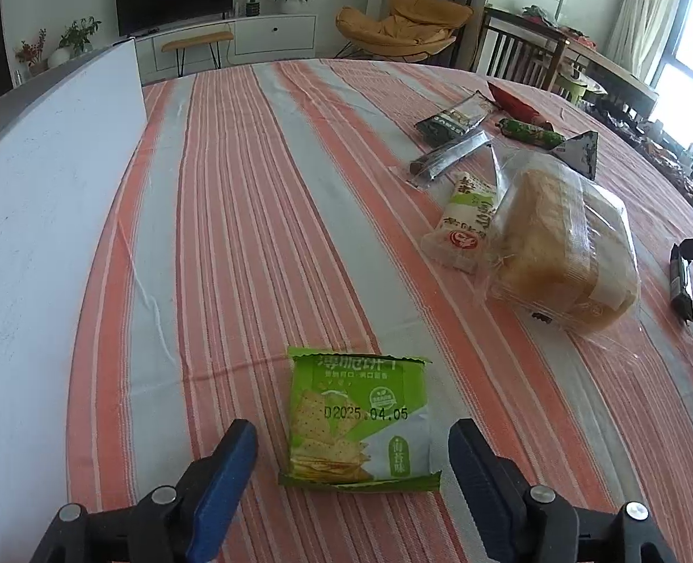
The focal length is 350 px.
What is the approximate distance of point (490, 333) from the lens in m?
0.158

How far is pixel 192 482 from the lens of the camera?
7.2 cm

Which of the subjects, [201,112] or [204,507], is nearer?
[204,507]

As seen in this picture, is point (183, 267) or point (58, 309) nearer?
point (58, 309)

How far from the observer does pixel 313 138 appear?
0.271 metres

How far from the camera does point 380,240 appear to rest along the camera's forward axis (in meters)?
0.193

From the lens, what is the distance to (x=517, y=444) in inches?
4.79

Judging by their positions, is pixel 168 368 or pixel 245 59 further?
pixel 245 59

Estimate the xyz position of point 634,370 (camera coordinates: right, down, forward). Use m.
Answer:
(0.173, 0.045, 0.151)

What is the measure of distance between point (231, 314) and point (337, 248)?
0.065m

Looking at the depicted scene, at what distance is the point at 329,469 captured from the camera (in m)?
0.102

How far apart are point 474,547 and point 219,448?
0.098m

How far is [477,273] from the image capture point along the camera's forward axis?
17.9 centimetres

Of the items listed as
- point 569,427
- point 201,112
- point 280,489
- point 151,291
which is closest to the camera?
point 280,489

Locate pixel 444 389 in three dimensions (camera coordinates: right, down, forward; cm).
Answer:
(4.1, 4.4, 13.6)

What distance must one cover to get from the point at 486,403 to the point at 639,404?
108mm

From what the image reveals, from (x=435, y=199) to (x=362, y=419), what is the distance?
0.163 meters

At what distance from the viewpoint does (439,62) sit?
2178mm

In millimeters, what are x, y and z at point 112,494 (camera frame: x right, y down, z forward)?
(-91, 76, 92)

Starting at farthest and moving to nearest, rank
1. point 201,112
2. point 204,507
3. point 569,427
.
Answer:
1. point 201,112
2. point 569,427
3. point 204,507

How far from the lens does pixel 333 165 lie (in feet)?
0.798

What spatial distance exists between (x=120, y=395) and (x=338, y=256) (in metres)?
0.124

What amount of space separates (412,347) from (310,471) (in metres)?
0.071
